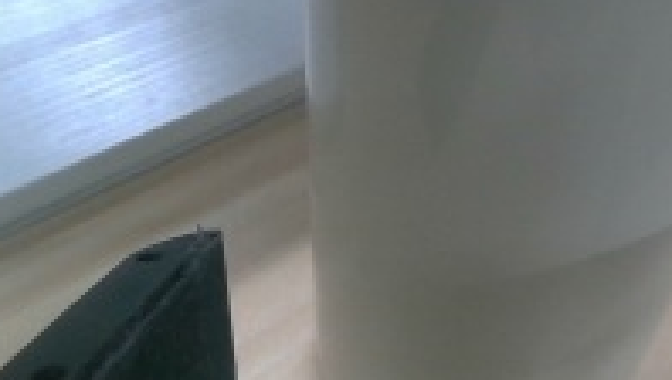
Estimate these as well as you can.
At which pixel can you see the tumbler, and how far away, in cm?
[534, 123], 9.6 centimeters
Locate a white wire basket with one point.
not in this picture
